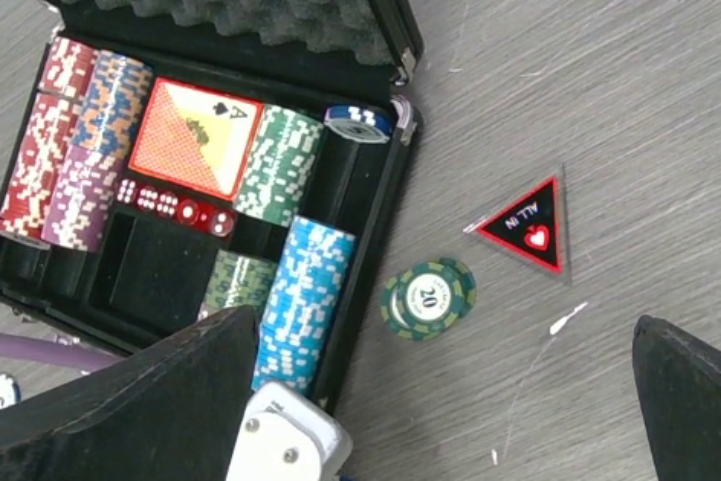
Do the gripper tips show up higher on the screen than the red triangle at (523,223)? no
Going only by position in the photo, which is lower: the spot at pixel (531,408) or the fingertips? the spot at pixel (531,408)
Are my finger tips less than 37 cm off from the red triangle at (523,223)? yes
